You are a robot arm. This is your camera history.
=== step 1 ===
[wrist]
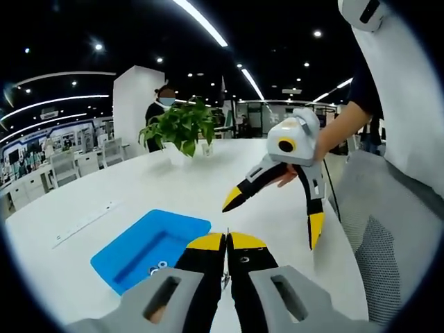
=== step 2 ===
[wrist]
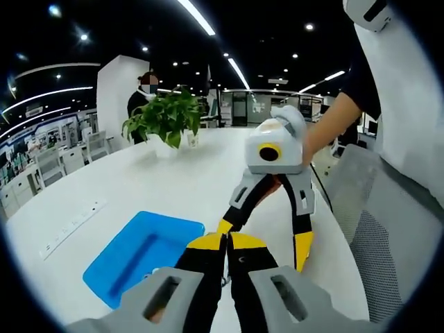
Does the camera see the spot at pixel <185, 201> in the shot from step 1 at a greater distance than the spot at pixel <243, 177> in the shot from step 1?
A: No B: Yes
A
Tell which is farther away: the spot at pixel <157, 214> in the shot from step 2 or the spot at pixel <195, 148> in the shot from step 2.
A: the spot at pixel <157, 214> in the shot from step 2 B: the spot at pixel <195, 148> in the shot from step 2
B
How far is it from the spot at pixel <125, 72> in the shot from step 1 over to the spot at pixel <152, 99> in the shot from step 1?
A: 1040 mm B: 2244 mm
A
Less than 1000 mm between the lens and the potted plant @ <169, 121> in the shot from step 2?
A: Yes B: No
A
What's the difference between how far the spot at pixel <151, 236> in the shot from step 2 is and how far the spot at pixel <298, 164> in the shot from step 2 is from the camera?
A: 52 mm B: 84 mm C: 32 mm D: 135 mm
A
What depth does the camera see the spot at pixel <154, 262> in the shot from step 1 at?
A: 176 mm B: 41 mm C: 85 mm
A
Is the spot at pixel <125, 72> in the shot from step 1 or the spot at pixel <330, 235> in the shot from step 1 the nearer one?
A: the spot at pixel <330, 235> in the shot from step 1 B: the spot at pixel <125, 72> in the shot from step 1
A
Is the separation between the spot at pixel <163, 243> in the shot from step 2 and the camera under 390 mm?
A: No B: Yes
B
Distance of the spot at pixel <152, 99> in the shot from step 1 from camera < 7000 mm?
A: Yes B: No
A
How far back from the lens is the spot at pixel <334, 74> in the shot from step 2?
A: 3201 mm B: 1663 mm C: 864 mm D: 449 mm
A
